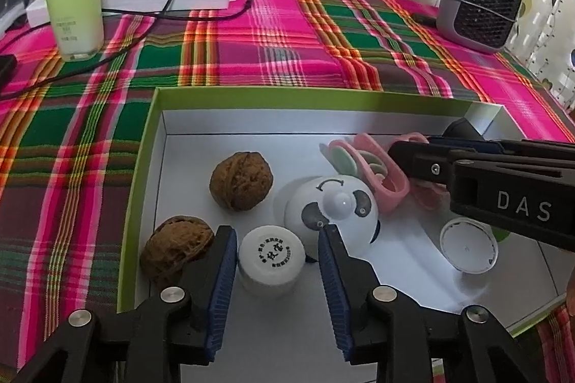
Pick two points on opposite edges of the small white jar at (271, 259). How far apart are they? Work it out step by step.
Physical size ≈ 2.9 cm
Endpoints: (265, 225), (279, 296)
Size in pixels = √((279 - 265)² + (296 - 225)²) = 72 px
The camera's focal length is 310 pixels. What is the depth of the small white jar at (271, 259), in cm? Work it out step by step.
Depth = focal length · physical size / size in pixels = 310 · 2.9 / 72 = 12.5 cm
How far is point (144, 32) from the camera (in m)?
0.259
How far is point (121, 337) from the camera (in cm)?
6.2
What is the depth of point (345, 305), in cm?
7.4
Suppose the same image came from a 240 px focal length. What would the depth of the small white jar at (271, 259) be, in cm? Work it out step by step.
Depth = focal length · physical size / size in pixels = 240 · 2.9 / 72 = 9.7 cm
